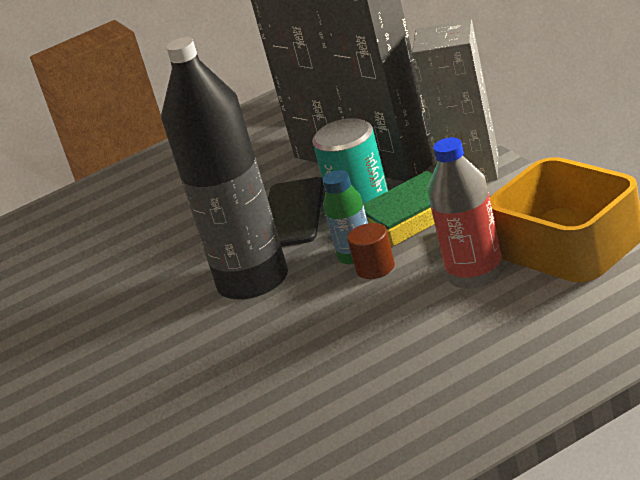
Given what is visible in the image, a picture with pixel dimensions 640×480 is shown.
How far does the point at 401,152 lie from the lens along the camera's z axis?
6.279 ft

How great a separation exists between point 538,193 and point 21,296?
652 mm

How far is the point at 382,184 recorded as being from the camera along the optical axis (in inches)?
73.76

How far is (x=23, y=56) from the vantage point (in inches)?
200.30

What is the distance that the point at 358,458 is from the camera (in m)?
1.507

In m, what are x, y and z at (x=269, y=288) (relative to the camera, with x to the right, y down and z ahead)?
(-0.059, 0.056, 1.798)

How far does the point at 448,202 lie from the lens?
1.652 metres

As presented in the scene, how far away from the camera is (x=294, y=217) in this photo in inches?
75.35

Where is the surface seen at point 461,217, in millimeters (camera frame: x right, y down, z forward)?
(152, -24, 1659)

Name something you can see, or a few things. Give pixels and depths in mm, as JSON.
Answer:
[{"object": "bottle", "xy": [221, 177], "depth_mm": 1713}]

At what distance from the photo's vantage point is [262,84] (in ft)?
14.670

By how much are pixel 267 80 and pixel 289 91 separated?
2.511m

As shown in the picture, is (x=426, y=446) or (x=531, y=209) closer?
(x=426, y=446)

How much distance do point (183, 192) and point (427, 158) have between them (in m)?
0.336

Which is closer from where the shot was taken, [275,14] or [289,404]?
[289,404]

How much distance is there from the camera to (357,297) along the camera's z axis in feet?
5.728

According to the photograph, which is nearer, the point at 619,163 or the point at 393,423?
the point at 393,423

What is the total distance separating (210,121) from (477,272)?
0.335m
